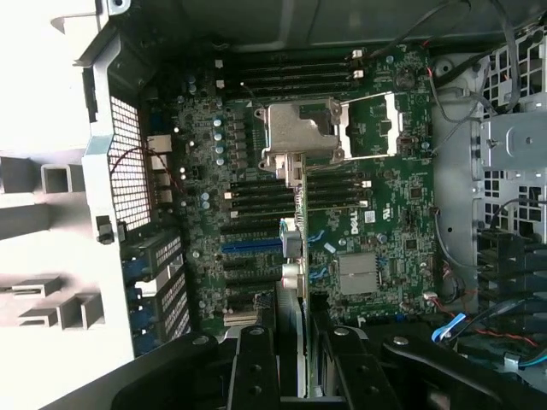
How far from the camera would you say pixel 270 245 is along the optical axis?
0.37m

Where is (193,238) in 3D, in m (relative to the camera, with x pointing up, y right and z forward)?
(-0.033, -0.088, 0.377)

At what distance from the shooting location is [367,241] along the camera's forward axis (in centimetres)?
38.1

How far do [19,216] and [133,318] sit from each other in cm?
18.4

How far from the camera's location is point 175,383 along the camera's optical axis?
88mm

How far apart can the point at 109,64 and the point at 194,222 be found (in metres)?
0.19

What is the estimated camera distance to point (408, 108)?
36.8 centimetres

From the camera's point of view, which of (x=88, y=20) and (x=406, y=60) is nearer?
(x=88, y=20)

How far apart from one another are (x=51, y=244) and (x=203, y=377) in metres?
0.38

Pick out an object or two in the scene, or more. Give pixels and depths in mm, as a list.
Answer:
- motherboard [385,214]: 379 mm

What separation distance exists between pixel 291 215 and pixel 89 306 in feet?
0.80

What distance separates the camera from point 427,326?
0.36 metres

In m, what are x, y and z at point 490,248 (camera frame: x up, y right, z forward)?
(-0.037, 0.209, 0.320)

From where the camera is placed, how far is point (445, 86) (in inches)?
15.15

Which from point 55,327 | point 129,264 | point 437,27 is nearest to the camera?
point 129,264

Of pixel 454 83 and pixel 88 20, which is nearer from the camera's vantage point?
pixel 88 20

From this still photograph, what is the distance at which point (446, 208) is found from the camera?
0.40m

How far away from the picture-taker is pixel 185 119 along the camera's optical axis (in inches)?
14.26
